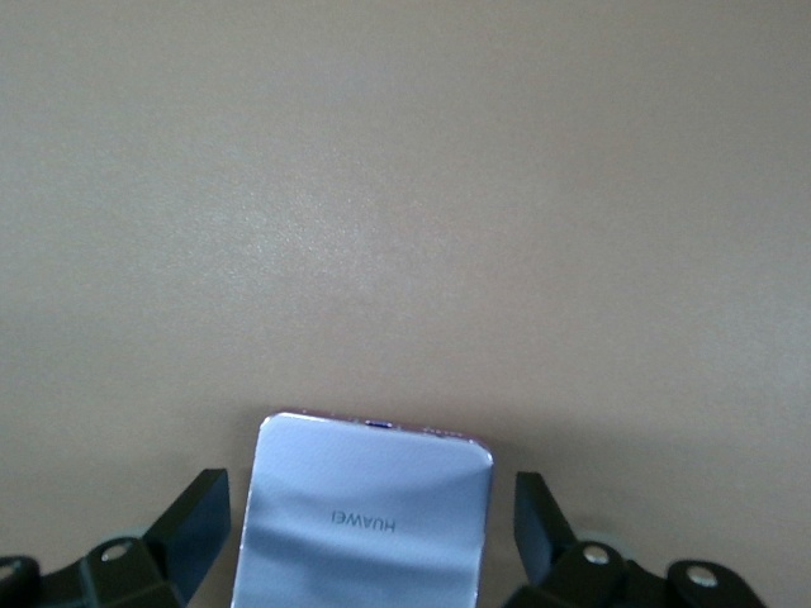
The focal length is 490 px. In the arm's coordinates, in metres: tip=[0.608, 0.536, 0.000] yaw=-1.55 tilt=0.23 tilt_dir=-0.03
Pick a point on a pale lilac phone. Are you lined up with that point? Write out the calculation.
Pale lilac phone: at (368, 519)
Spot straight below the gripper: (376, 484)
Offset right in the image ≈ -0.002 m
Offset up in the image ≈ -0.007 m
Image right, in the arm's axes = (cos(yaw), sin(yaw)) = (cos(-1.55), sin(-1.55)) = (0.021, -1.000)
Image up, in the arm's axes = (-sin(yaw), cos(yaw)) = (1.000, 0.021)
Move = offset right * image right + offset up * image up = -0.002 * (0.021, -1.000) + (-0.007) * (1.000, 0.021) = (-0.007, 0.002) m
New position = tip + move = (0.608, 0.536) + (-0.007, 0.002) = (0.601, 0.538) m
Distance to move = sqrt((-0.007)^2 + 0.002^2) = 0.007 m
Lined up (within 0.02 m)? 0.007 < 0.02, so yes
